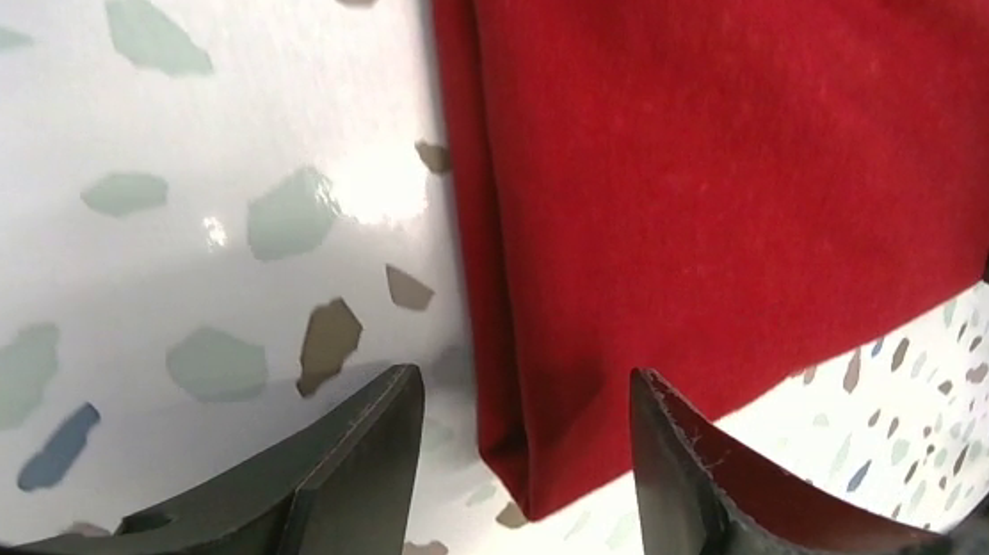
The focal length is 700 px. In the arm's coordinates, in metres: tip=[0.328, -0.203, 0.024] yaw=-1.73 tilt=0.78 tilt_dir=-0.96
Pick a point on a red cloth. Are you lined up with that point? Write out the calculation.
Red cloth: at (749, 64)
Spot straight below the gripper: (490, 356)
Offset right in the picture ≈ 0.062 m
Offset up in the picture ≈ 0.064 m
Picture right, in the arm's axes = (cos(yaw), sin(yaw)) = (cos(-1.73), sin(-1.73)) = (-0.159, -0.987)
Picture up, in the arm's axes = (-sin(yaw), cos(yaw)) = (0.987, -0.159)
Move = offset right · picture right + offset up · picture up = 0.062 · (-0.159, -0.987) + 0.064 · (0.987, -0.159) = (0.053, -0.071) m
Target = tip + move = (0.328, -0.203) + (0.053, -0.071) = (0.381, -0.274) m
Distance to move = √(0.053² + (-0.071)²) = 0.089 m
Lined up (within 0.02 m)? 0.089 ≥ 0.02, so no
